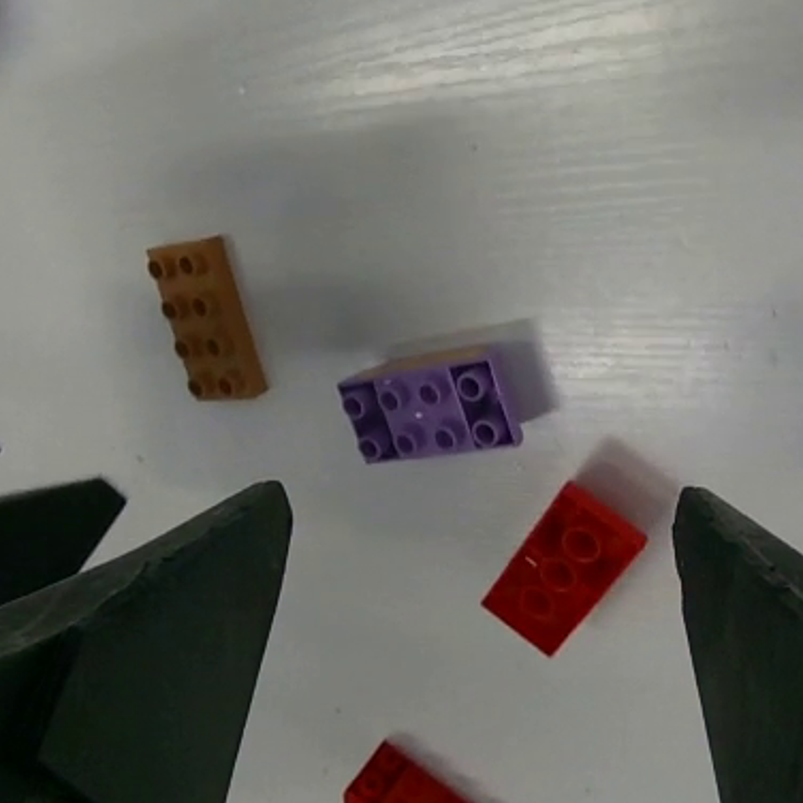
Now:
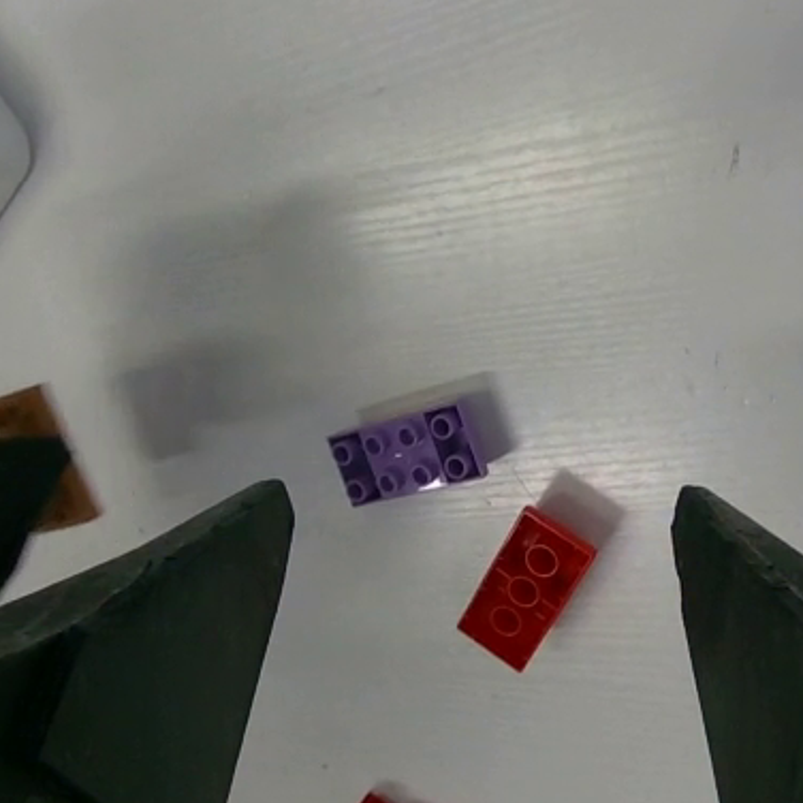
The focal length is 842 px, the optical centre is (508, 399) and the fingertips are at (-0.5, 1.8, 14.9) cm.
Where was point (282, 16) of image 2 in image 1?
out of view
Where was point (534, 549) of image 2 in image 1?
[573, 532]
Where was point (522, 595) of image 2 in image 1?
[557, 578]
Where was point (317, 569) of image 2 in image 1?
[327, 526]
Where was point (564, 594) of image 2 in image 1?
[606, 582]
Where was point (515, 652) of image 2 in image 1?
[546, 636]
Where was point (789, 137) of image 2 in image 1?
out of view
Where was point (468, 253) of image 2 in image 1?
[509, 175]
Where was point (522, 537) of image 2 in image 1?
[559, 517]
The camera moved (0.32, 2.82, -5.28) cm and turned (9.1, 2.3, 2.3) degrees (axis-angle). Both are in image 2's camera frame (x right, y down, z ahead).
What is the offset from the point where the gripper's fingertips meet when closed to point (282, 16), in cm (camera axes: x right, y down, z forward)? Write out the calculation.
Same point in image 1: out of view, so can't triangulate
Depth ≈ 32.0 cm
Right of the camera ≈ -8.7 cm
Down from the camera ≈ -14.7 cm
Offset = (right, down, depth) - fingertips = (-8.7, -14.7, 32.0) - (-0.5, 1.8, 14.9) = (-8.2, -16.5, 17.1) cm
Is that point where the fingertips would close? no
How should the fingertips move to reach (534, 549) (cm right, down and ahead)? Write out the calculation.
Same point in image 1: (573, 532)
Lens distortion: small
Corrected for the turn = (573, 532) rotated by (-9.1, -2.3, -2.3) degrees = (549, 671)
Shift in y = 671 - 549 = 122 px
Pixels from centre = 671 - 399 = 272 px
Depth = (focal length × move down - pixels from centre × move ahead) / shift = (842 × 2.82 - 272 × (-5.28)) / 122 = (2374.44 - (-1436.16)) / 122 = 3810.6 / 122 = 31.2 cm
Right of the camera = (x - centre x) × depth / focal length = (534 - 508) × 31.2 / 842 = 1.0 cm
Down from the camera = (y - centre y) × depth / focal length = (549 - 399) × 31.2 / 842 = 5.6 cm
Offset = (right, down, depth) - fingertips = (1.0, 5.6, 31.2) - (-0.5, 1.8, 14.9) = (1.5, 3.8, 16.3) cm
Is that point where the fingertips would close? no
